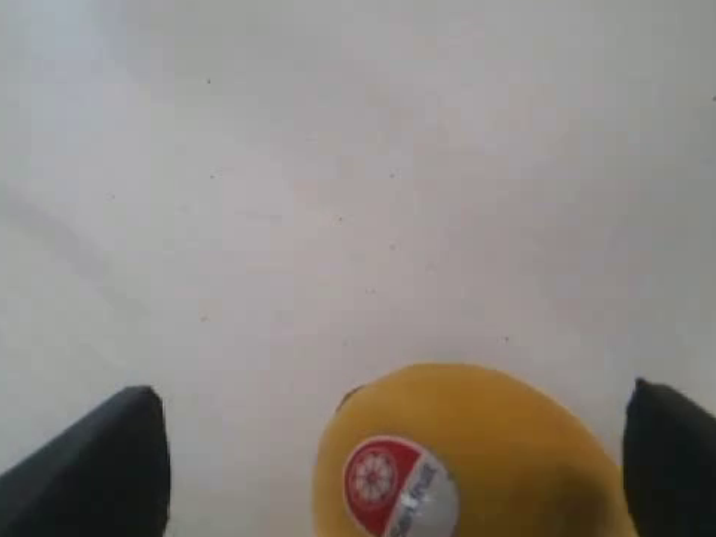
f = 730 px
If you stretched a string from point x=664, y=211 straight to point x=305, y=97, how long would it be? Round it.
Around 13 cm.
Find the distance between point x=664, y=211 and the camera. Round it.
Around 25 cm.
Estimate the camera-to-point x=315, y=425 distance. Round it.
Around 19 cm.
